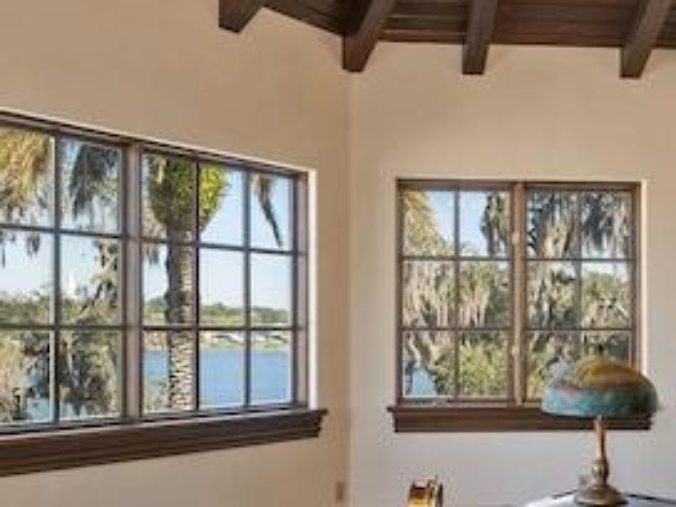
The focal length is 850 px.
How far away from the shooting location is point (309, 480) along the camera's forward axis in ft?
15.7

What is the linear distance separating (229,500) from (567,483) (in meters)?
1.99

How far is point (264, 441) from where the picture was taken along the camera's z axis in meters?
4.60

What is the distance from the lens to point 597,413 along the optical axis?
2.40 metres

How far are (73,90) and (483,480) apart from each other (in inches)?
119

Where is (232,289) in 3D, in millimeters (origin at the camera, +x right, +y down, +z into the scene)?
(-548, 203, 4663)

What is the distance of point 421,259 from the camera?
16.8 ft

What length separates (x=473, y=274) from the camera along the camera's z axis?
511 centimetres

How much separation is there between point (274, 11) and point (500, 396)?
8.35 ft

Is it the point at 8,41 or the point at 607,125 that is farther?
the point at 607,125

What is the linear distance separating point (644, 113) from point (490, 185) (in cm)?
104

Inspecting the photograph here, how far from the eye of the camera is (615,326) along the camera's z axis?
5063 millimetres

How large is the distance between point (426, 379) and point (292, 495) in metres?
1.05

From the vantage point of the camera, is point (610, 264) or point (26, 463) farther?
point (610, 264)

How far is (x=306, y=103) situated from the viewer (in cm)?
495

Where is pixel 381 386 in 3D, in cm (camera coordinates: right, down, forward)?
(27, 79, 501)

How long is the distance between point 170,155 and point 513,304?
2.14 meters

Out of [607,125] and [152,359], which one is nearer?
[152,359]

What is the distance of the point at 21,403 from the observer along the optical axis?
12.6ft

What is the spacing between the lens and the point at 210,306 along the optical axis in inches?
180

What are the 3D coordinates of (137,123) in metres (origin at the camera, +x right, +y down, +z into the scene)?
(-0.92, -0.60, 4.22)
